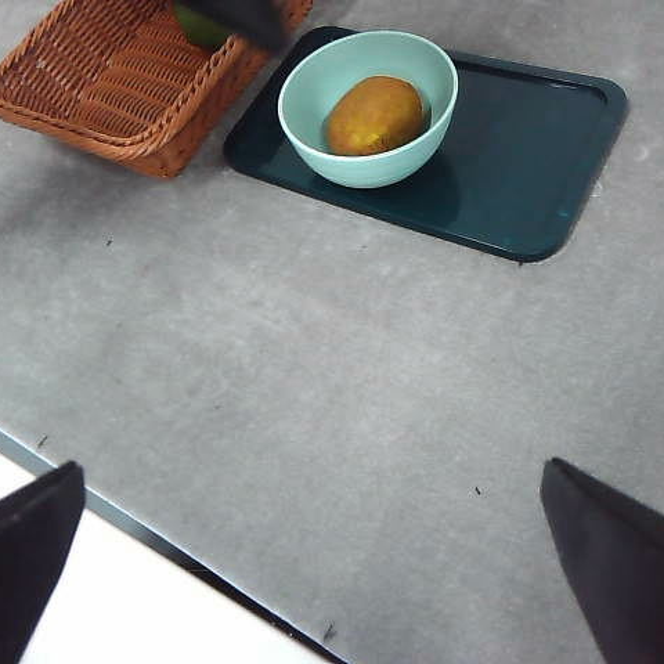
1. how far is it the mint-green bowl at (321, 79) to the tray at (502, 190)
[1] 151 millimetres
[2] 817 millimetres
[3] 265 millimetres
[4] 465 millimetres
1
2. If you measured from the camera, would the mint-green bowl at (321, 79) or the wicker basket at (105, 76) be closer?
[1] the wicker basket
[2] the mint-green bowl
2
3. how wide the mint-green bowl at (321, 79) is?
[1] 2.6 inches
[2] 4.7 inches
2
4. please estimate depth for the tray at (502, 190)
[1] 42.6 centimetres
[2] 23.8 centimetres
1
